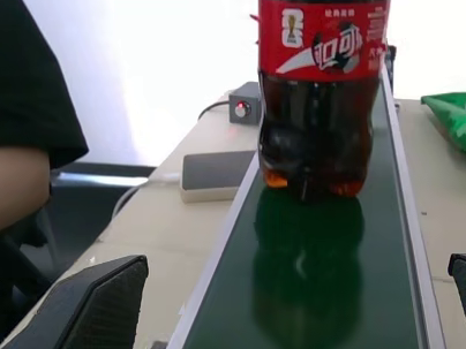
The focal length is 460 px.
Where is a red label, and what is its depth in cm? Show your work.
Pixel: (321, 43)
Edges: (259, 39), (384, 41)
Apparent span = √((384 - 259)² + (41 - 39)²) = 125 px
Real span ≈ 5.9 cm
Distance = focal length · real span / apparent span = 460 · 5.9 / 125 = 21.7 cm
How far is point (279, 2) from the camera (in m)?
0.203
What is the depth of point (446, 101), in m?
0.542
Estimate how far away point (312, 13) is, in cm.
19.8
